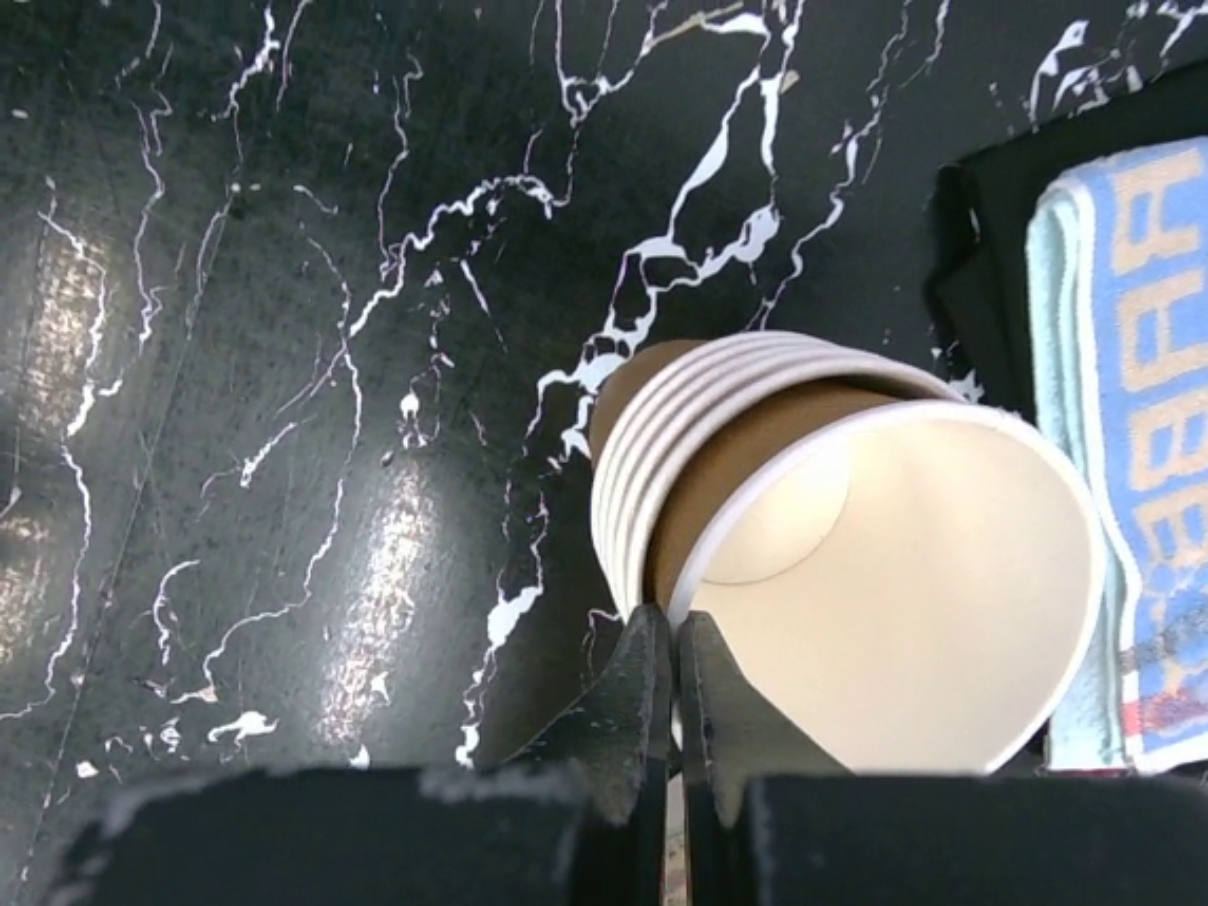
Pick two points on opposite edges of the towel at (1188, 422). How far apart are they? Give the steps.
Real span ≈ 24.2 cm
Endpoints: (1188, 142), (1188, 761)
Span in pixels = 761 - 142 = 619 px
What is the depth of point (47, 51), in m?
0.224
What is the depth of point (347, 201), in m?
0.252
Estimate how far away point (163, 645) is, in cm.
28.1
